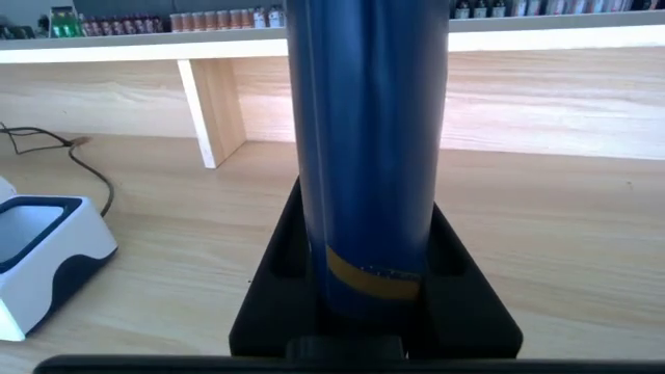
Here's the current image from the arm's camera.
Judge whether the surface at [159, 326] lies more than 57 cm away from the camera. nope
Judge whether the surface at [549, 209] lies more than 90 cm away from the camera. nope
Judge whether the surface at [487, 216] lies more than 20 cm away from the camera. yep
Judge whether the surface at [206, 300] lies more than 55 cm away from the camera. nope
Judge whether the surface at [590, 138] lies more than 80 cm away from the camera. nope
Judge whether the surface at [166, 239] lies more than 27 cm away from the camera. yep
